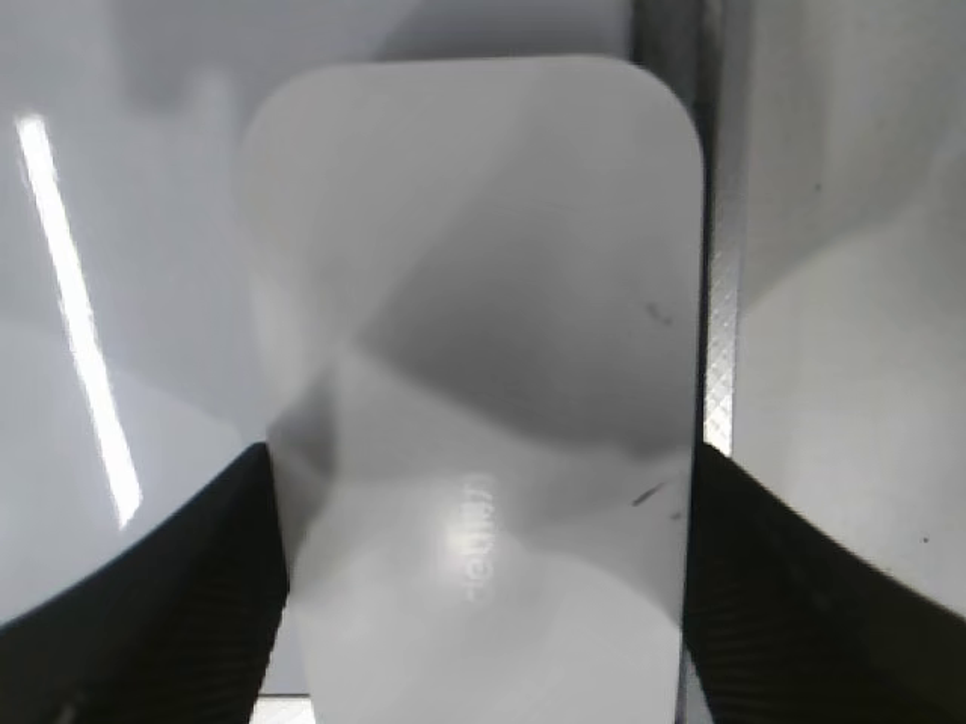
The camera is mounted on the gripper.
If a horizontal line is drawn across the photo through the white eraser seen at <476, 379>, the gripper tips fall below it.
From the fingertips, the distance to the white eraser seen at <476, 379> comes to 2.6 cm.
